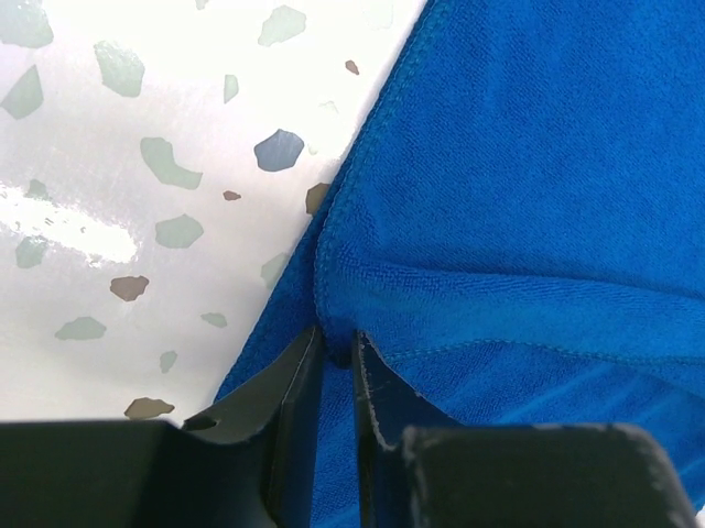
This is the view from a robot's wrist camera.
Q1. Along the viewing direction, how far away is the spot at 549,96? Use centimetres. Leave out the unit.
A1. 15

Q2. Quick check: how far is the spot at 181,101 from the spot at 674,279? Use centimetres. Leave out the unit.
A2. 21

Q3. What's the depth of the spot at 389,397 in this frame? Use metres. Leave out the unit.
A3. 0.09

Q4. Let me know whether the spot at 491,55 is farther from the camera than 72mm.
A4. yes

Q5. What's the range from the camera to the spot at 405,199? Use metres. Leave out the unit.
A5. 0.15

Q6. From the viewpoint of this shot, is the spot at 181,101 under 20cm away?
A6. yes

